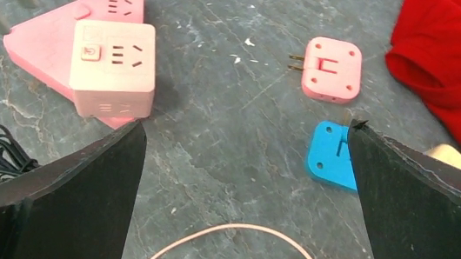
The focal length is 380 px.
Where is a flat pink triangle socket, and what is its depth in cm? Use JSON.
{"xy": [50, 36], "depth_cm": 33.0}
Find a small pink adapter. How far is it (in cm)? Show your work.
Location: (330, 70)
Opposite edges: (303, 67), (361, 73)
Size in the image = √((361 − 303)² + (73 − 67)²) = 58 px
True size ≈ 5.9 cm
Distance = focal length × true size ÷ size in the image = 380 × 5.9 ÷ 58 = 38.7 cm
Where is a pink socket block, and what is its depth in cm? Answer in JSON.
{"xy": [114, 69], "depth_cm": 27.6}
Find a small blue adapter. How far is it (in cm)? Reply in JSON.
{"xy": [329, 156], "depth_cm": 34.2}
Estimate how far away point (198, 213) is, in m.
0.326
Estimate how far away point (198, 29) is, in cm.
40.0
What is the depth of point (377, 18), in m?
0.429
